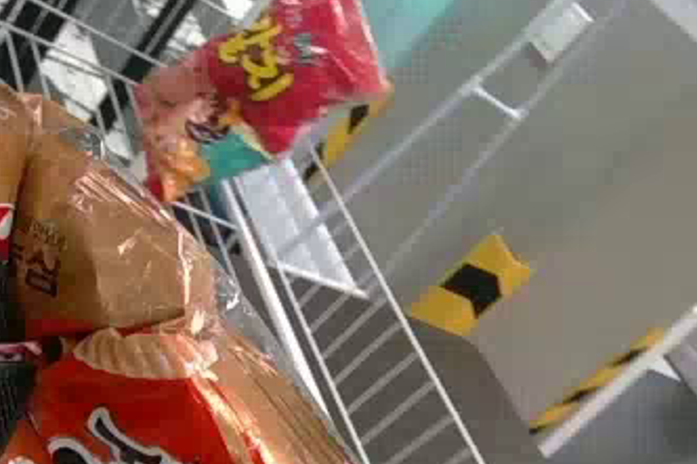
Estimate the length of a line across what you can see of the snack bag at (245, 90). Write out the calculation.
Physical size ≈ 20.0 cm
Edge pixels: (147, 151), (363, 18)
Size in the image = √((363 − 147)² + (151 − 18)²) = 254 px
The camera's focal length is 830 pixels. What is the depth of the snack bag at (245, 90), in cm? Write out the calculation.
Depth = focal length × physical size ÷ size in the image = 830 × 20.0 ÷ 254 = 65.4 cm
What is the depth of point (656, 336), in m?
2.24
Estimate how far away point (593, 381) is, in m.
2.33
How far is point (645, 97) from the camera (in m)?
1.58
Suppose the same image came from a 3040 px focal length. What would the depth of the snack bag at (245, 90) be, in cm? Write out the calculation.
Depth = focal length × physical size ÷ size in the image = 3040 × 20.0 ÷ 254 = 239.4 cm
